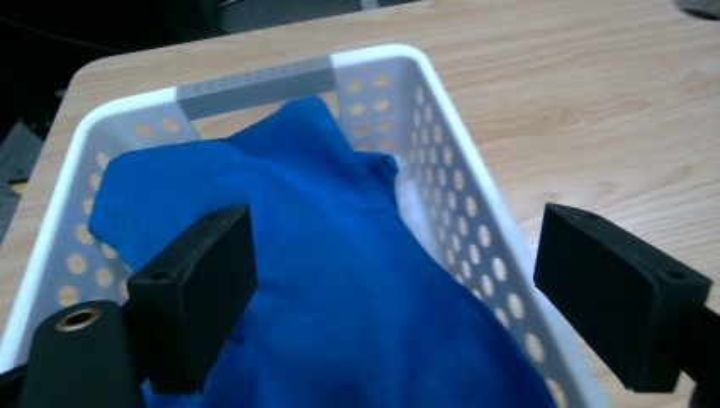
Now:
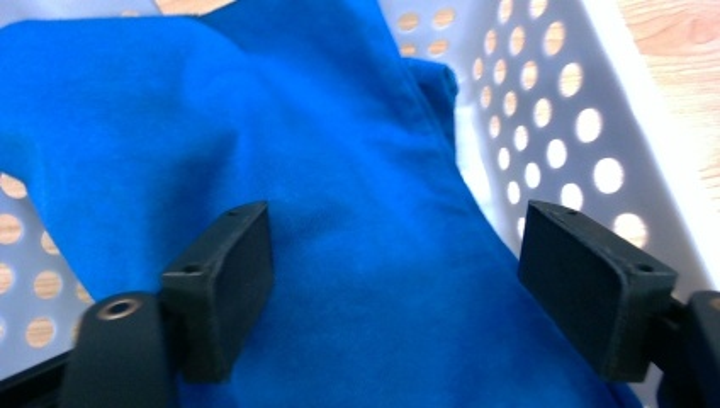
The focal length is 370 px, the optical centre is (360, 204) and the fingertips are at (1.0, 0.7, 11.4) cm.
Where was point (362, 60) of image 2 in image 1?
[328, 155]
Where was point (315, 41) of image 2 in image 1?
[297, 147]
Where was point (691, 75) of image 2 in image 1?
[566, 146]
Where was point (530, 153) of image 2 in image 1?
[458, 209]
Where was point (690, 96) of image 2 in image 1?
[568, 159]
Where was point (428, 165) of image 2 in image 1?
[381, 220]
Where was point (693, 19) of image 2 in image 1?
[563, 110]
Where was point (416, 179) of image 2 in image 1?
[373, 229]
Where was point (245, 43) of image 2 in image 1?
[253, 152]
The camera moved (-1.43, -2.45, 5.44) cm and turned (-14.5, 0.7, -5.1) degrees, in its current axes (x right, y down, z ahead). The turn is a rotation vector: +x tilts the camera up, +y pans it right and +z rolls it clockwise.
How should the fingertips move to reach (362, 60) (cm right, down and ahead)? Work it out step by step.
In image 1: (328, 155)
Lens distortion: small
Corrected for the turn = (328, 155) rotated by (14.5, -0.7, 5.1) degrees = (330, 51)
Disparity in x = 330 − 362 = -32 px
Pixels from centre = 330 − 360 = -30 px
Depth = (focal length × move right − pixels from centre × move ahead) ÷ disparity = (370 × (-1.43) − (-30) × 5.44) ÷ (-32) = (-529.1 − (-163.2)) ÷ (-32) = -365.9 ÷ (-32) = 11.4 cm
Right of the camera = (x − centre x) × depth ÷ focal length = (362 − 360) × 11.4 ÷ 370 = 0.1 cm
Down from the camera = (y − centre y) × depth ÷ focal length = (60 − 204) × 11.4 ÷ 370 = -4.4 cm
Offset = (right, down, depth) − fingertips = (0.1, -4.4, 11.4) − (1.0, 0.7, 11.4) = (-0.9, -5.1, 0.0) cm
Between the fingers? no
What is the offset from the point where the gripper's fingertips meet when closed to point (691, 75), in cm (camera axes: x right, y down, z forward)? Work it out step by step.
In image 1: (566, 146)
Lens distortion: small
Corrected for the turn = (566, 146) rotated by (14.5, -0.7, 5.1) degrees = (583, 65)
Disparity in x = 583 − 691 = -108 px
Pixels from centre = 583 − 360 = 223 px
Depth = (focal length × move right − pixels from centre × move ahead) ÷ disparity = (370 × (-1.43) − 223 × 5.44) ÷ (-108) = (-529.1 − 1213.12) ÷ (-108) = -1742.22 ÷ (-108) = 16.1 cm
Right of the camera ≈ 14.6 cm
Down from the camera ≈ -5.7 cm
Offset = (right, down, depth) − fingertips = (14.6, -5.7, 16.1) − (1.0, 0.7, 11.4) = (13.6, -6.4, 4.7) cm
Between the fingers? no
